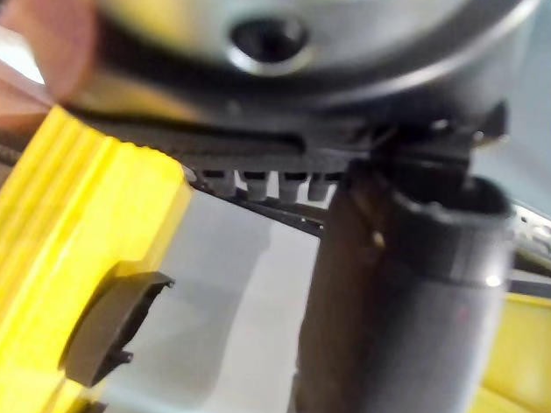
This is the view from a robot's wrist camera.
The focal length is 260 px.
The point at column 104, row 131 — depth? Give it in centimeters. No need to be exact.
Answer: 7 cm
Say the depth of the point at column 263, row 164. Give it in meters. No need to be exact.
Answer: 0.08 m
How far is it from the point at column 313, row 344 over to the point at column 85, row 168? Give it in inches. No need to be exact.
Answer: 9 in
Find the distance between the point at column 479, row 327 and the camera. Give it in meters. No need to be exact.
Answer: 0.04 m
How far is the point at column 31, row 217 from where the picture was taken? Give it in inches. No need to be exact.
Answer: 8 in
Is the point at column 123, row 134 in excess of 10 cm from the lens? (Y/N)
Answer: N
